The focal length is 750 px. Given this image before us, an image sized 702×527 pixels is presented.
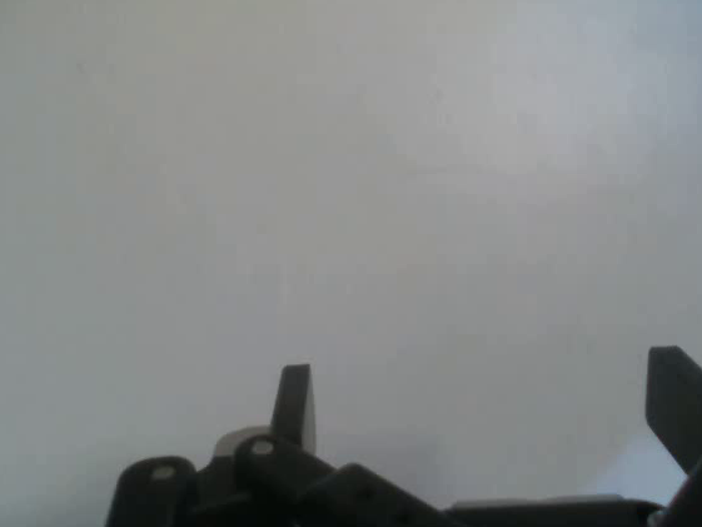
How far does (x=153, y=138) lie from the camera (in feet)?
1.018

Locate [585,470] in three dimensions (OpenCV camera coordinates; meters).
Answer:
(0.097, 0.085, 0.318)

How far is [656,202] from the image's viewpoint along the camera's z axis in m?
0.325

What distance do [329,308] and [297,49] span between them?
10.9 cm

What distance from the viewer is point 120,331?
30.6 cm

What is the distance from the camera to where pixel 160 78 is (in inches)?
12.25

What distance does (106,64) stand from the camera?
1.016ft

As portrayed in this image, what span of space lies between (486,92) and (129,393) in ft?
0.634

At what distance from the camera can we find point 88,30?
0.310 meters

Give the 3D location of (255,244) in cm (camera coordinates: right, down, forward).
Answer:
(-3.9, -0.8, 31.2)

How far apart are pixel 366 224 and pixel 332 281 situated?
2.8cm

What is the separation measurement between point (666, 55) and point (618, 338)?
123 millimetres

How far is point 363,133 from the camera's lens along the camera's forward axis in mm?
317

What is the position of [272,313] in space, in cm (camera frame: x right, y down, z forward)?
(-3.2, 2.1, 31.1)

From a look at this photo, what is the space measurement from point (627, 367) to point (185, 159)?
20.3cm

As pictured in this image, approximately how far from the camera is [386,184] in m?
0.317

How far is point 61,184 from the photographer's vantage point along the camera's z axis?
12.07 inches

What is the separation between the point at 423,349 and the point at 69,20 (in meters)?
0.199
